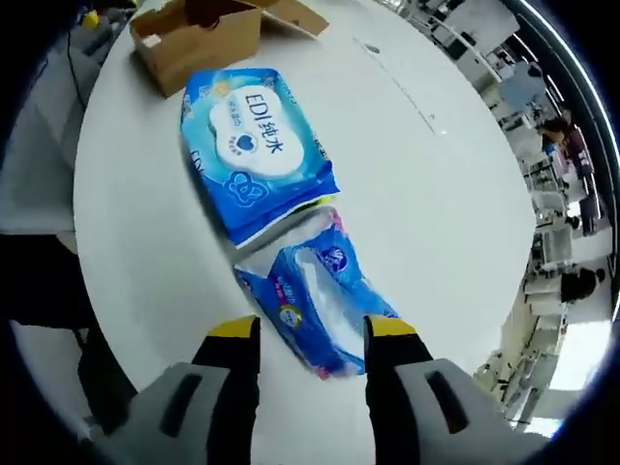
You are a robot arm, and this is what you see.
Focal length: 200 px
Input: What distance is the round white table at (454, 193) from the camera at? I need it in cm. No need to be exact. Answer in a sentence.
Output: I'd estimate 27 cm.
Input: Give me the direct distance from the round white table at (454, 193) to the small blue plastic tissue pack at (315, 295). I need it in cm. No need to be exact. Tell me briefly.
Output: ~29 cm
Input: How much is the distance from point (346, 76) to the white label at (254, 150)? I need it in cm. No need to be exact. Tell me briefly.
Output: Around 23 cm.
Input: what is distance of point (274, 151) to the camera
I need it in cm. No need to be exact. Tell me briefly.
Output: Roughly 16 cm.
